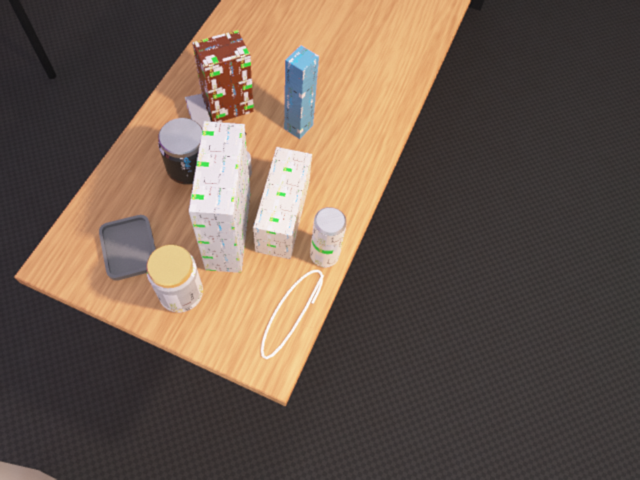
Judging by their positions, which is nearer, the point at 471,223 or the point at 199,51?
the point at 199,51

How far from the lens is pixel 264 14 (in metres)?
1.303

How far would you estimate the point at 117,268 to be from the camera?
1.008m

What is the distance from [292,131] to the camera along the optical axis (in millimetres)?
1151

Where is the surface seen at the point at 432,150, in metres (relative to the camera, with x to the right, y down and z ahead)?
(0.373, -0.297, 1.918)

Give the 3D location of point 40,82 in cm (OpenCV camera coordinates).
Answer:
(-93.7, -52.8, 193.9)

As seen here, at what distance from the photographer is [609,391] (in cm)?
159.5

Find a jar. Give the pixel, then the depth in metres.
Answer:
(180,148), 1.009 metres

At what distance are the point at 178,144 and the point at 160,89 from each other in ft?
0.796

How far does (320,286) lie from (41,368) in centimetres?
93.0

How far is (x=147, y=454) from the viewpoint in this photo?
1449mm

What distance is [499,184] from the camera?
1875mm

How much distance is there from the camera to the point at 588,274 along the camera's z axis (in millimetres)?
1751

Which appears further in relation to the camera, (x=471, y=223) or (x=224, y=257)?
(x=471, y=223)

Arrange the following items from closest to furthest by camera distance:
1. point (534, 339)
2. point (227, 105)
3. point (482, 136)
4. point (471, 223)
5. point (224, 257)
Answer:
1. point (224, 257)
2. point (227, 105)
3. point (534, 339)
4. point (471, 223)
5. point (482, 136)

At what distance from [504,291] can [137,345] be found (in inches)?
41.64

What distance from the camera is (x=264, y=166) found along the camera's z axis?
1124 mm

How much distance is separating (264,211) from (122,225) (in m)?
0.275
